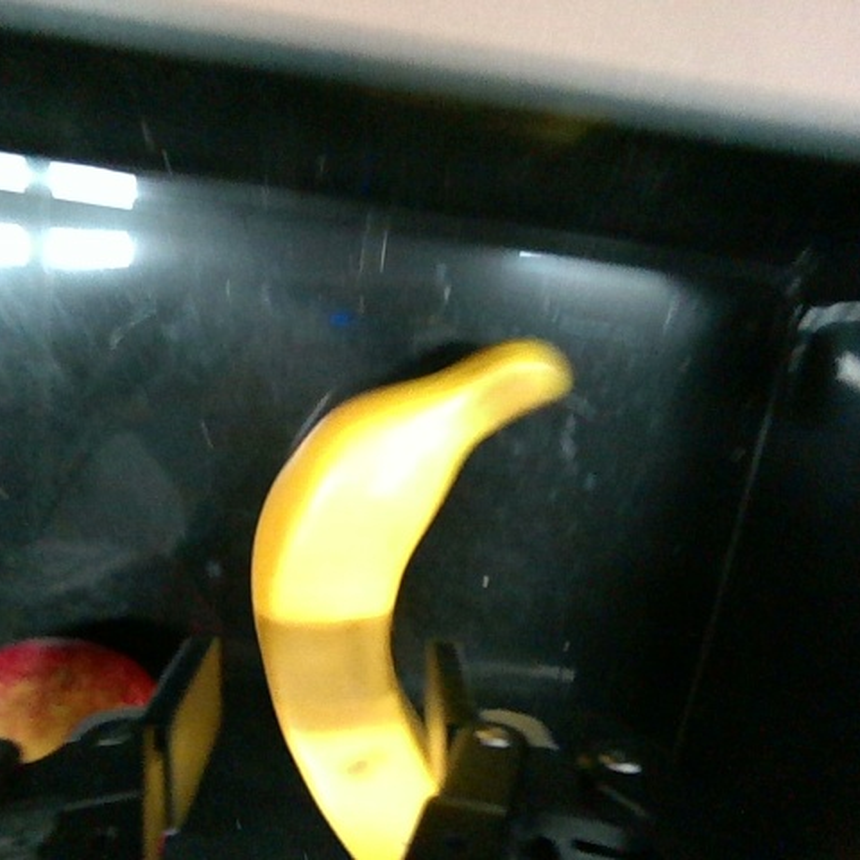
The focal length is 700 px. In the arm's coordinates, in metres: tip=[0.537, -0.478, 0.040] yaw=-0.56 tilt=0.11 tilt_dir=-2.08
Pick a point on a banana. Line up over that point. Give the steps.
Banana: pixel (357, 608)
Going straight down, the gripper lands at: (322, 683)
Gap right in the picture ~ 0.009 m
Gap up in the picture ~ 0.018 m
Picture right, in the arm's axes = (cos(yaw), sin(yaw)) = (cos(-0.56), sin(-0.56)) = (0.847, -0.531)
Picture up, in the arm's axes = (-sin(yaw), cos(yaw)) = (0.531, 0.847)
Move = gap right * picture right + gap up * picture up = 0.009 * (0.847, -0.531) + 0.018 * (0.531, 0.847) = (0.017, 0.010) m
New position = tip + move = (0.537, -0.478) + (0.017, 0.010) = (0.554, -0.468) m
Length of the move = sqrt(0.017**2 + 0.010**2) = 0.01972 m
Lined up before the move (within 0.02 m)? 0.01972 < 0.02, so yes
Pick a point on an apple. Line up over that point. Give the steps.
Apple: pixel (8, 708)
Going straight down, the gripper lands at: (322, 683)
Gap right in the picture ~ -0.075 m
Gap up in the picture ~ -0.001 m
Picture right, in the arm's axes = (cos(yaw), sin(yaw)) = (cos(-0.56), sin(-0.56)) = (0.847, -0.531)
Picture up, in the arm's axes = (-sin(yaw), cos(yaw)) = (0.531, 0.847)
Move = gap right * picture right + gap up * picture up = -0.075 * (0.847, -0.531) + (-0.001) * (0.531, 0.847) = (-0.064, 0.039) m
New position = tip + move = (0.537, -0.478) + (-0.064, 0.039) = (0.473, -0.439) m
Length of the move = sqrt((-0.064)**2 + 0.039**2) = 0.075 m
Lined up before the move (within 0.02 m)? 0.075 >= 0.02, so no
